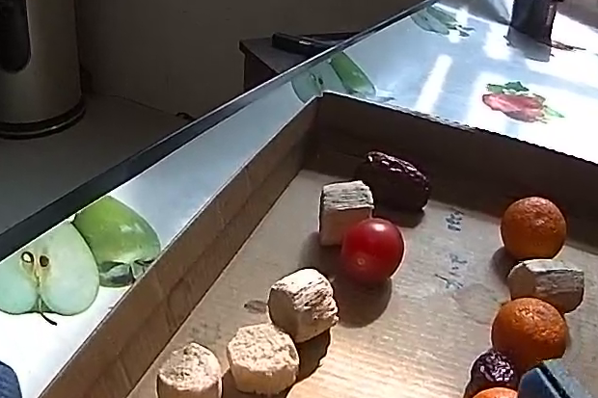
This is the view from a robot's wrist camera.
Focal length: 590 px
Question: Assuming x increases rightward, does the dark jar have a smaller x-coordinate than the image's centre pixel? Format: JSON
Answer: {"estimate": "no"}

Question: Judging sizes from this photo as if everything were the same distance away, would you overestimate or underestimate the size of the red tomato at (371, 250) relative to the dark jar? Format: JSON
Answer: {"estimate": "overestimate"}

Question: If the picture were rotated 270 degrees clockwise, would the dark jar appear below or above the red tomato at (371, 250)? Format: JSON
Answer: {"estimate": "above"}

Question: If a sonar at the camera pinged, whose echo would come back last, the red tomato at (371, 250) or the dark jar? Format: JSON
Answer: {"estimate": "the dark jar"}

